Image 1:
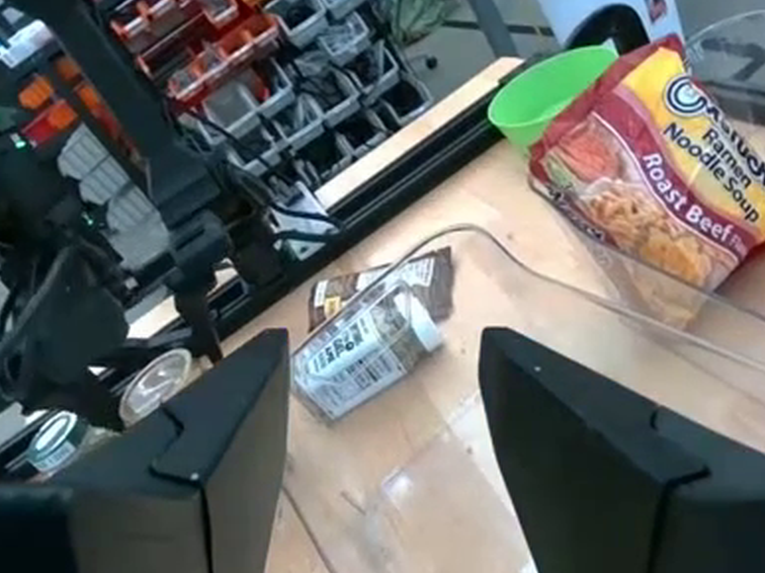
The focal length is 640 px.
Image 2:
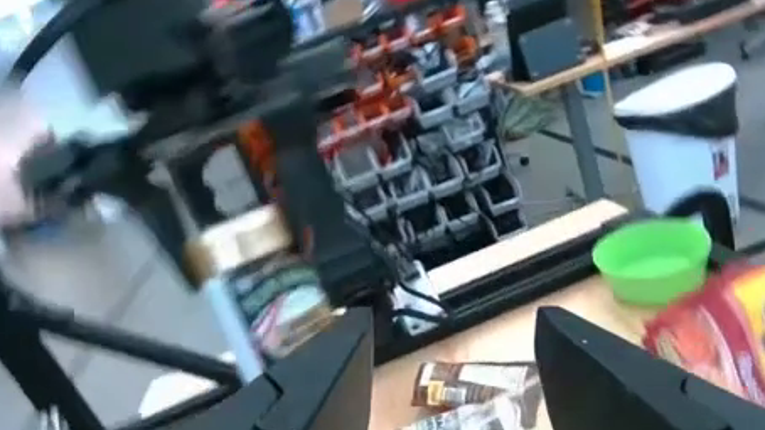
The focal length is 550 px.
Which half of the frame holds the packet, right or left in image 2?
Right.
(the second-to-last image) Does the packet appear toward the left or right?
Right.
